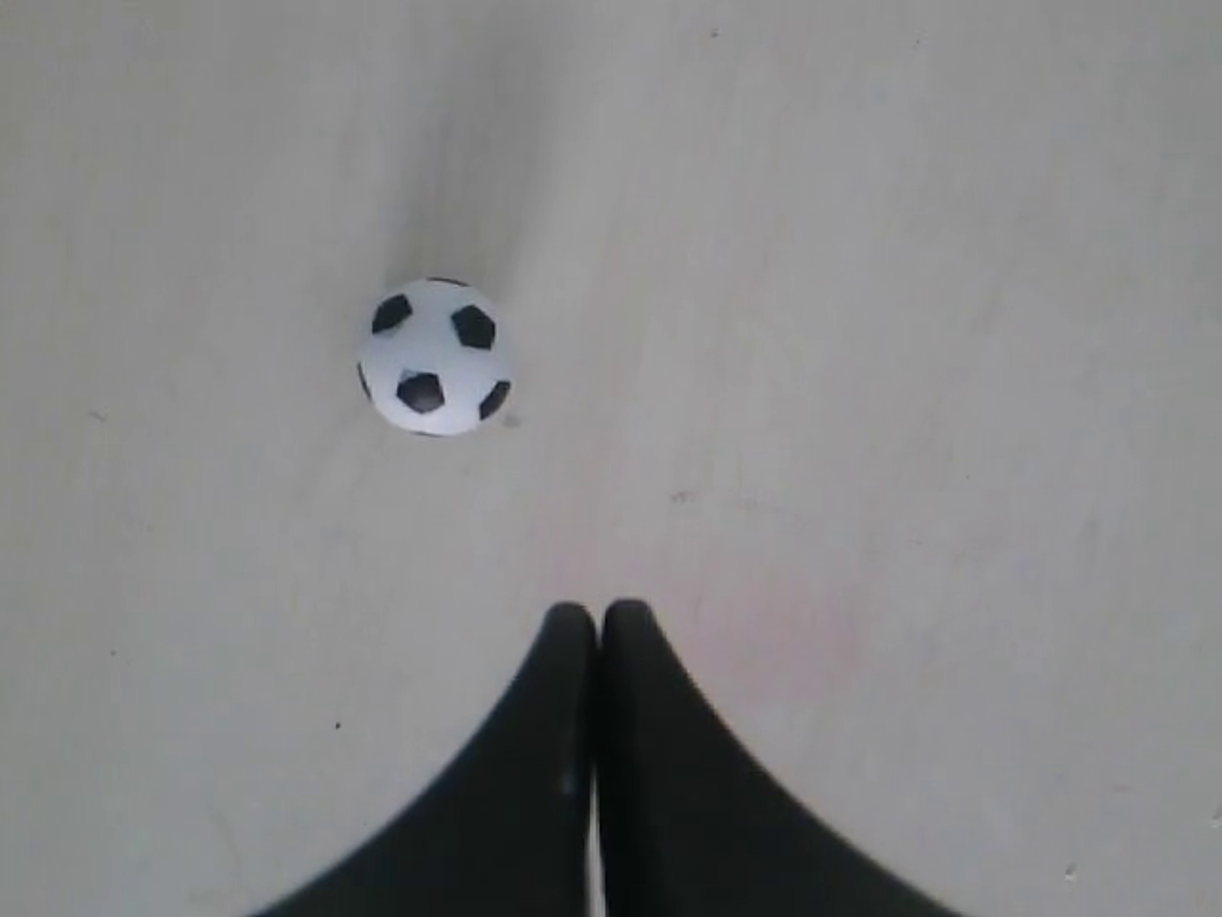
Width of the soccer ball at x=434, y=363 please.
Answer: 3.1 centimeters
